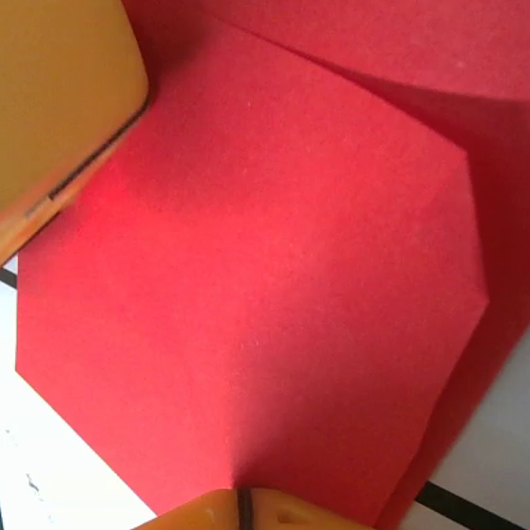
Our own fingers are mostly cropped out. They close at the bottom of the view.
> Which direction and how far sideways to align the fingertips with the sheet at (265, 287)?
Right: 0.2 centimetres
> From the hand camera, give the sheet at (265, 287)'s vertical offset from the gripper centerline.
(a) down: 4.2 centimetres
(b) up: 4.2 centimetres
(b) up: 4.2 centimetres
